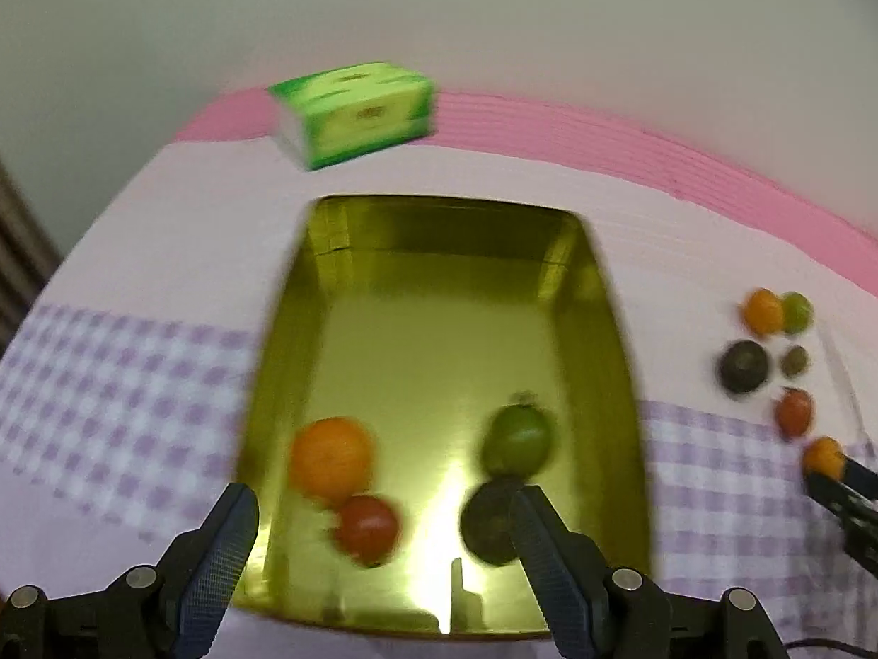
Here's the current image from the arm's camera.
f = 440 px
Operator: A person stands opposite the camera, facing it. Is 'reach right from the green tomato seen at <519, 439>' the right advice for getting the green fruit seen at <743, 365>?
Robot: No
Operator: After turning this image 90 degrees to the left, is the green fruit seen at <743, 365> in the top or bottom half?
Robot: Top
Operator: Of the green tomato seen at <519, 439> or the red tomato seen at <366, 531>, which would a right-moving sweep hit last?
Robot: The green tomato
